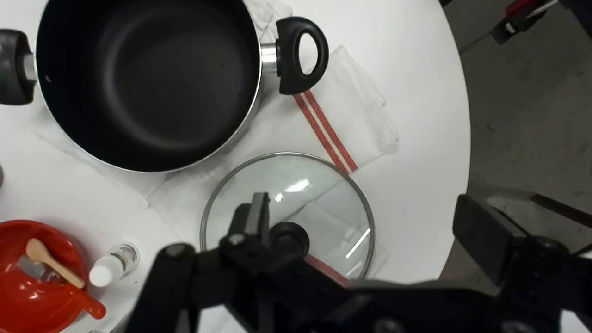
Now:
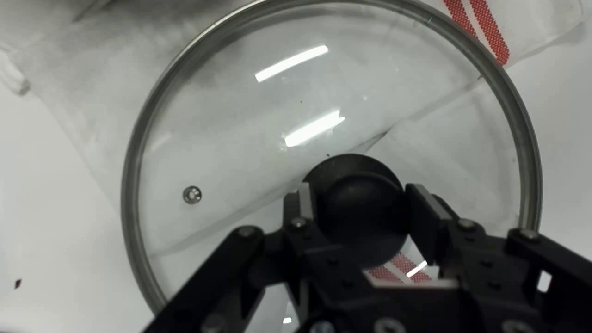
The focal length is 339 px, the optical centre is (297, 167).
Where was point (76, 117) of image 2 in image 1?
[170, 217]
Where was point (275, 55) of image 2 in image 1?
[250, 180]
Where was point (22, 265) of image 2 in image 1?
hidden
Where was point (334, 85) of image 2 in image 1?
[277, 189]
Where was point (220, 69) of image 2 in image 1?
[227, 189]
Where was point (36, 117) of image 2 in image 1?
[154, 219]
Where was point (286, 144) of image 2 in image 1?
hidden
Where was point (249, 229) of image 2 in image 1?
on the gripper
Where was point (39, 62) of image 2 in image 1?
[153, 196]
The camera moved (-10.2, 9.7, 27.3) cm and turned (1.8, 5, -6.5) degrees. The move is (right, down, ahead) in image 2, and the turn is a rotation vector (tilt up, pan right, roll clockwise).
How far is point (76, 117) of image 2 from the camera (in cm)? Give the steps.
In image 1: (170, 217)
Lens distortion: small
With the camera's turn undone = (170, 217) rotated by (-1.8, -5, 6.5) degrees = (129, 213)
Parallax in y = 213 - 117 = 96 px
Pixels from centre = 213 - 167 = 46 px
Depth = (focal length · move down - pixels from centre · move ahead) / parallax = (339 · 9.7 - 46 · 27.3) / 96 = (3288.3 - 1255.8) / 96 = 2032.5 / 96 = 21.2 cm
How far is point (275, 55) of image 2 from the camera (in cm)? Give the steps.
In image 1: (250, 180)
Lens distortion: small
With the camera's turn undone = (250, 180) rotated by (-1.8, -5, 6.5) degrees = (218, 184)
Parallax in y = 184 - 55 = 129 px
Pixels from centre = 184 - 167 = 17 px
Depth = (focal length · move down - pixels from centre · move ahead) / parallax = (339 · 9.7 - 17 · 27.3) / 129 = (3288.3 - 464.1) / 129 = 2824.2 / 129 = 21.9 cm
